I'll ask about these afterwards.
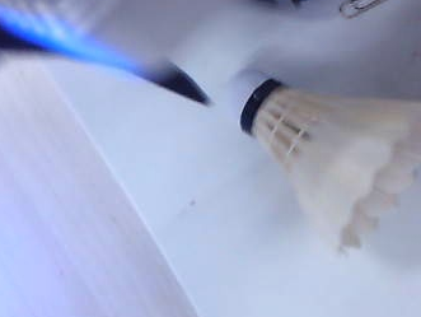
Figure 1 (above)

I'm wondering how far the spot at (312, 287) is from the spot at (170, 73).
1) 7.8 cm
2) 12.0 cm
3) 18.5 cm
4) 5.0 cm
2)
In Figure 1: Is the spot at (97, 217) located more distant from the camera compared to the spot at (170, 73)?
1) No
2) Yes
2)
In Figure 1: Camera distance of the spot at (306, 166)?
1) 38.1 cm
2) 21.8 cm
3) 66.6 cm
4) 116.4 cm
2)
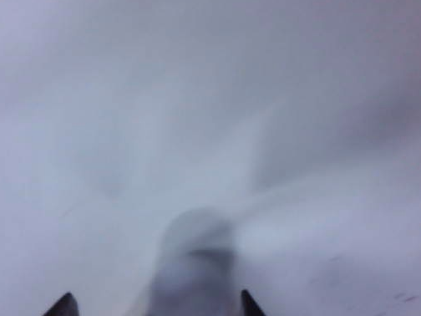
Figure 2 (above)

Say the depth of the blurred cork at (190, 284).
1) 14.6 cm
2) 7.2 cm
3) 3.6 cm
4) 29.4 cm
1)
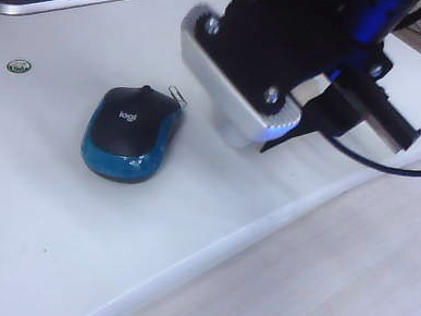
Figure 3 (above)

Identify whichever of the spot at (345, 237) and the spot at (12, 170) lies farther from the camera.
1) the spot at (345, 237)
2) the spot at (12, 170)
1)
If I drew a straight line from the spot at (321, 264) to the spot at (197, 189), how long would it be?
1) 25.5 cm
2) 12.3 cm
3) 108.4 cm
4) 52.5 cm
2)
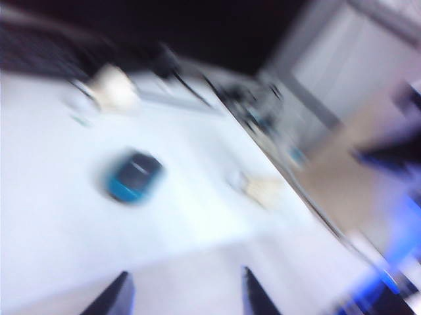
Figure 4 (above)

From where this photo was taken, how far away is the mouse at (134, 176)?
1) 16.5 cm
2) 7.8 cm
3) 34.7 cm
3)
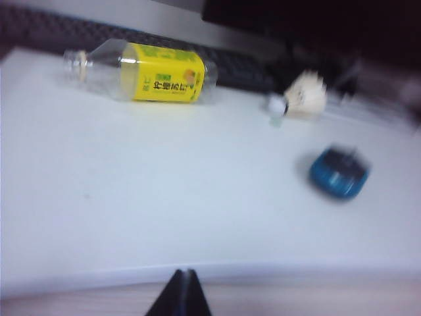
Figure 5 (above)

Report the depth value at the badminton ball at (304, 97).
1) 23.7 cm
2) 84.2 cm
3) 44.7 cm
3)
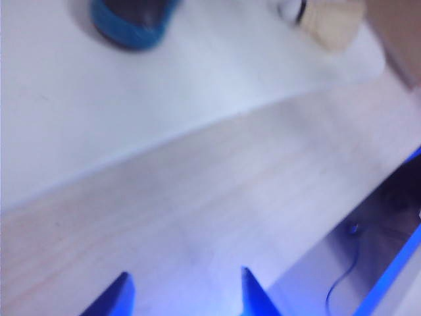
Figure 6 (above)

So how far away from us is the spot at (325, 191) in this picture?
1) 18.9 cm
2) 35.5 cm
2)
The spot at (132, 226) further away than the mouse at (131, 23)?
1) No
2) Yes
2)
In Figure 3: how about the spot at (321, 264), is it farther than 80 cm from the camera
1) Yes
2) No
2)
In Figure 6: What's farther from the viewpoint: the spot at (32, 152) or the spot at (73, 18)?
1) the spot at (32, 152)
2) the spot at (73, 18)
2)
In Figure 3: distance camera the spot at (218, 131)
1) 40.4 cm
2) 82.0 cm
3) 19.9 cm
1)
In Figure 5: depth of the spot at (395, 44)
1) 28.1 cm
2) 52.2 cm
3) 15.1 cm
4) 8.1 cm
2)
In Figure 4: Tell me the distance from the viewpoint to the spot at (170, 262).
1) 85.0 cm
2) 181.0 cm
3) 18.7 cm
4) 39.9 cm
4)
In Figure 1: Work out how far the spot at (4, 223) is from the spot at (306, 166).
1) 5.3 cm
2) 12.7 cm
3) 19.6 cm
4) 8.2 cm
3)
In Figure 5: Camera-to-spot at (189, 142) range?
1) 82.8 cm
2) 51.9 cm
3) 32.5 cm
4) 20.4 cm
3)
